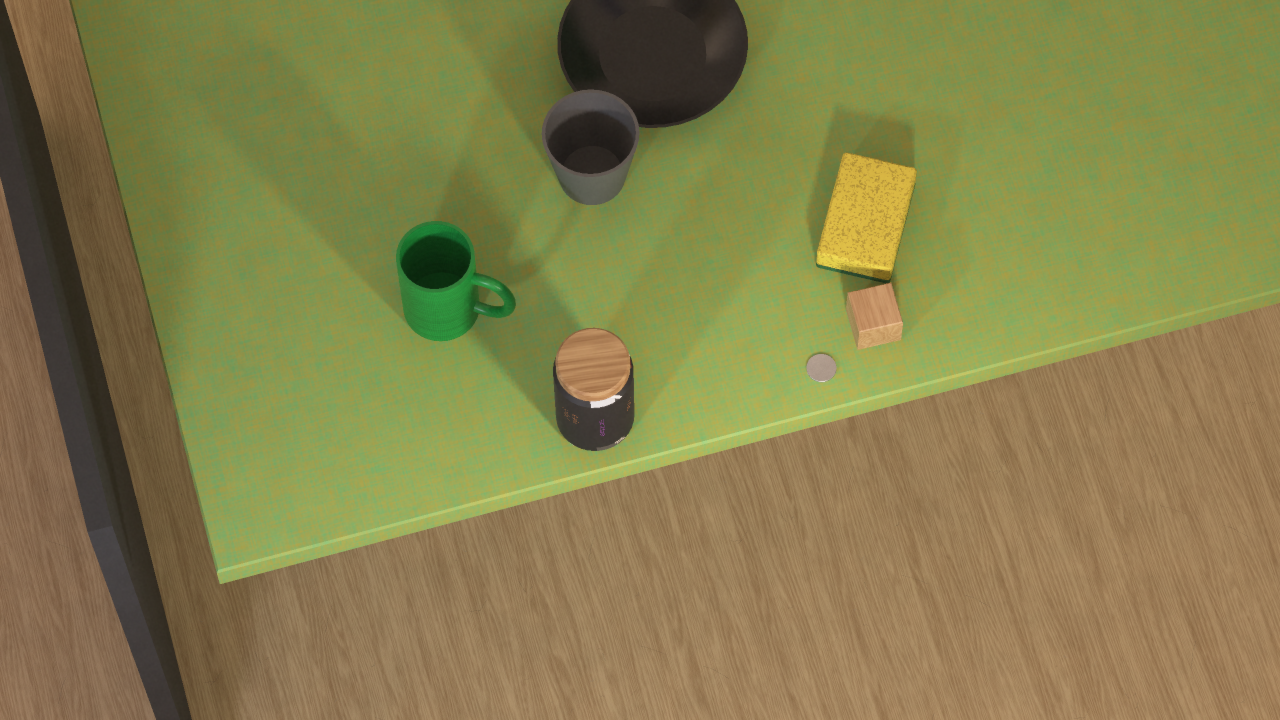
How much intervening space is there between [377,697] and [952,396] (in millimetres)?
665

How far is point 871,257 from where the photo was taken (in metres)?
3.452

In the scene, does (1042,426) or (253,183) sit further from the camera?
(1042,426)

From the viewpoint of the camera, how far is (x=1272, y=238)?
3.489 meters

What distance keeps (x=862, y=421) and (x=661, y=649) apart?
32.1cm

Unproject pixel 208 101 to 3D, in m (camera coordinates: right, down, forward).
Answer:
(-0.376, -0.225, 3.547)

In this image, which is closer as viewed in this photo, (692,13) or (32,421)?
(692,13)

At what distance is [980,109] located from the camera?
354.0 centimetres

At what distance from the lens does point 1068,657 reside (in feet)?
13.304

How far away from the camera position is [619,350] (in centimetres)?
332.0

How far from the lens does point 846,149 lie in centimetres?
352.5

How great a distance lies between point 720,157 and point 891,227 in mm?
168

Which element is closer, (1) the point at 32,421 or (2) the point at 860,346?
(2) the point at 860,346

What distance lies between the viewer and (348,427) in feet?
11.236

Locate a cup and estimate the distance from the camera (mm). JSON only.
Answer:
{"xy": [590, 144], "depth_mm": 3521}

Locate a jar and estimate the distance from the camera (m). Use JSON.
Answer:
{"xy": [594, 389], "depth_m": 3.307}

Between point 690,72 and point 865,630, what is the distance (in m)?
0.756

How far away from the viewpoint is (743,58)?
353.3cm

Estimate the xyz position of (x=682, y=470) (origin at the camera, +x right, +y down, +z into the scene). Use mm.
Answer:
(43, 112, 4137)
